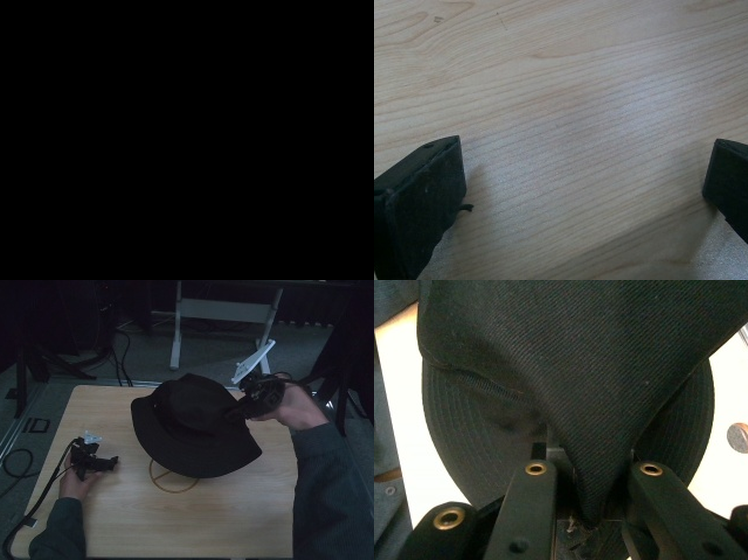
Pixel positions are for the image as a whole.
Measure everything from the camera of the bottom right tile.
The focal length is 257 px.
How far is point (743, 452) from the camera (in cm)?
40.3
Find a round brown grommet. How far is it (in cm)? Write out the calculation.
Position in the image: (742, 437)
Endpoints: (741, 423), (741, 453)
Size in pixels = 453 - 423 = 30 px
True size ≈ 4.8 cm
Distance = focal length * true size / size in pixels = 257 * 4.8 / 30 = 41.1 cm
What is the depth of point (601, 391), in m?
0.08
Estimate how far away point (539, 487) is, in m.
0.07
